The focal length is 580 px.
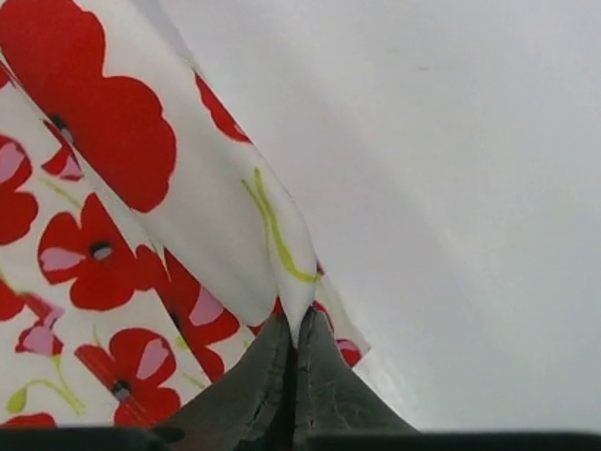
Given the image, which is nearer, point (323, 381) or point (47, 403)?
point (323, 381)

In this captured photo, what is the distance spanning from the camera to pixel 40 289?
28.6 centimetres

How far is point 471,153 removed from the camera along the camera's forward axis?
0.313 m

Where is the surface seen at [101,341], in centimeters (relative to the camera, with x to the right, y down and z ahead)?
(-9.8, 5.8, 28.6)

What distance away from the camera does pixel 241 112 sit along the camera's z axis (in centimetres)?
30.3

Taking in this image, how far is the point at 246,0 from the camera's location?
308mm

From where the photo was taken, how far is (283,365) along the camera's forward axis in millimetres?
105

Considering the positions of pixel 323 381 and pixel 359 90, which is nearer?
pixel 323 381

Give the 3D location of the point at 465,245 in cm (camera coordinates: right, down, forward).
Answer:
(8.9, 1.1, 30.9)

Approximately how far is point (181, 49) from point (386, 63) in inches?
4.23

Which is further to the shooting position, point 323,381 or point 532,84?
point 532,84

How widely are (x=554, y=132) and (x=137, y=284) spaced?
23.9 cm

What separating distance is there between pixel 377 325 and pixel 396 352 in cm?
1.7

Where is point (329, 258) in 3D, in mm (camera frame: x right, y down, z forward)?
(15, 17, 301)

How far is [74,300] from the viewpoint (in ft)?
0.940

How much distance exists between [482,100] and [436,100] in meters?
0.027

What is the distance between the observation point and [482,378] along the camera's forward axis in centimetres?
30.5

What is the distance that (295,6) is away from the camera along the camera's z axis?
1.017 ft

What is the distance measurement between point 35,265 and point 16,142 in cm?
6.1

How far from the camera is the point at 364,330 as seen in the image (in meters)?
0.300

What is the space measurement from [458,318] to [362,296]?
0.053 meters
